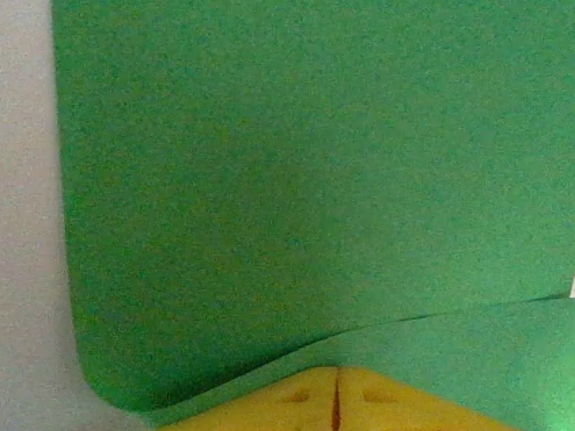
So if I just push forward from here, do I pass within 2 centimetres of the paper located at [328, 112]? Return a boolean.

False

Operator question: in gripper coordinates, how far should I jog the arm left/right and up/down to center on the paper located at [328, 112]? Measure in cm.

Left by 0.1 centimetres, then up by 4.8 centimetres

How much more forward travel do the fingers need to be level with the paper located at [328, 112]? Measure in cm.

0.9 centimetres

